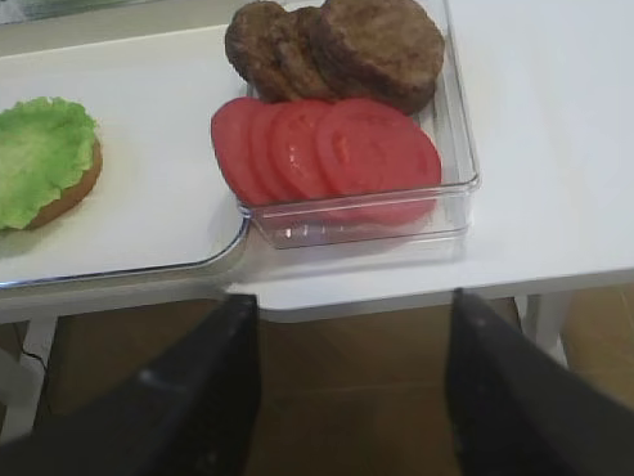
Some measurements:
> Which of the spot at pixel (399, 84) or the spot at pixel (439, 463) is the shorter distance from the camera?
Out of the spot at pixel (399, 84) and the spot at pixel (439, 463), closest to the camera is the spot at pixel (399, 84).
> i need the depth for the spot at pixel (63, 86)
The camera sees the spot at pixel (63, 86) at a depth of 0.508 meters.
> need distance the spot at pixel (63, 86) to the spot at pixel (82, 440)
Measured point to point, the spot at pixel (63, 86) and the spot at pixel (82, 440) are 0.493 meters apart.
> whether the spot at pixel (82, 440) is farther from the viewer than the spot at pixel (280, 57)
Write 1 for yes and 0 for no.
0
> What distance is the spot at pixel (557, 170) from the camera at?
As far as I can tell, the spot at pixel (557, 170) is 0.379 meters from the camera.
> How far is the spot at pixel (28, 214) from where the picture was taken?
Along the camera's viewing axis, the spot at pixel (28, 214) is 0.411 meters out.
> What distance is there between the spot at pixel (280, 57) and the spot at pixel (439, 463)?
The distance separating the spot at pixel (280, 57) and the spot at pixel (439, 463) is roughly 0.878 meters.
